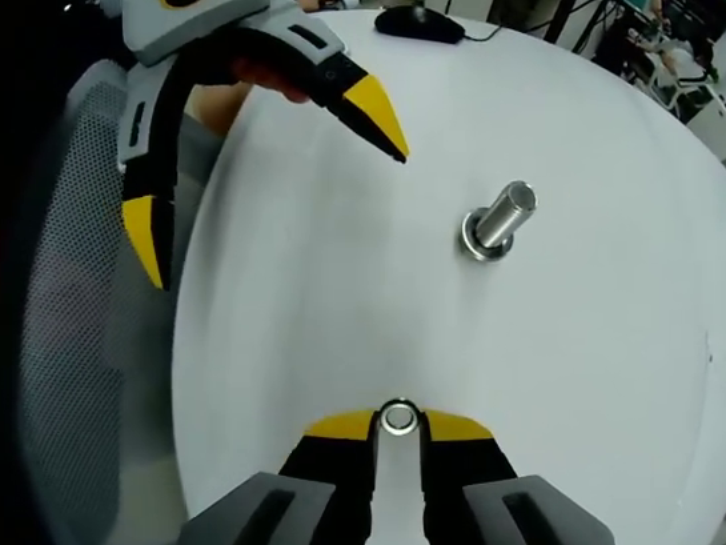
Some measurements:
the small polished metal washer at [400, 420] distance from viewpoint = 5 in
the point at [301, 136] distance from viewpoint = 8 in
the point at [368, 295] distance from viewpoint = 7 in
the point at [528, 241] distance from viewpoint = 7 in
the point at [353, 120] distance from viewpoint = 5 in
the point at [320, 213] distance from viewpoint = 8 in
